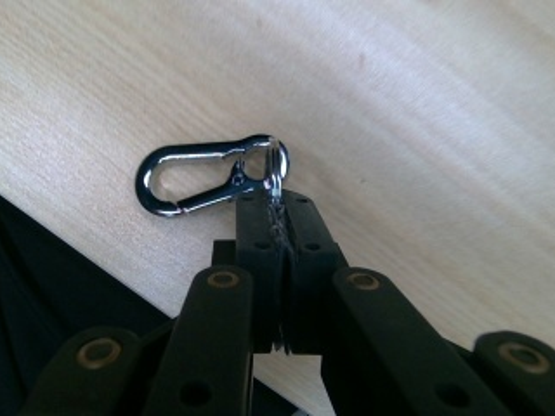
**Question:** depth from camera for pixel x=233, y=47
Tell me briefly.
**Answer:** It's about 119 mm away.

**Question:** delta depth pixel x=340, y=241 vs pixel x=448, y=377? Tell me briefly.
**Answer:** It's 73 mm deeper.

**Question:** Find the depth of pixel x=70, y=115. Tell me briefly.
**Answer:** Approximately 116 mm.

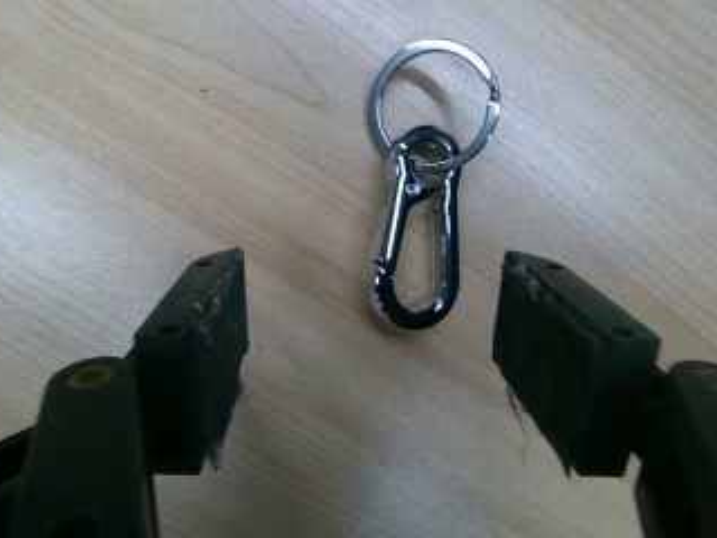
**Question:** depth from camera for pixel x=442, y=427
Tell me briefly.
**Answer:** It's about 128 mm away.

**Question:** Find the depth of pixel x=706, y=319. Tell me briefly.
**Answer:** Approximately 138 mm.

